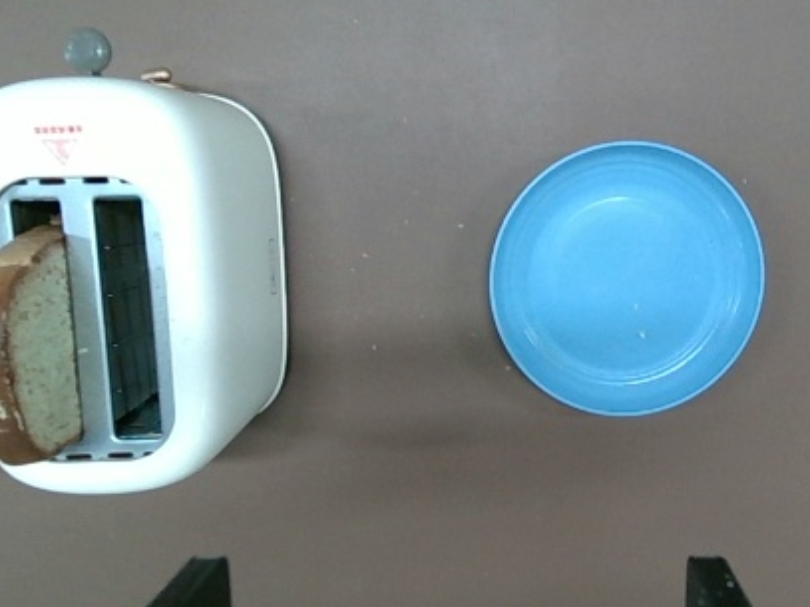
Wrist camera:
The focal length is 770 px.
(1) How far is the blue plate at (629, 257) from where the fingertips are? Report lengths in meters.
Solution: The gap is 0.422 meters.
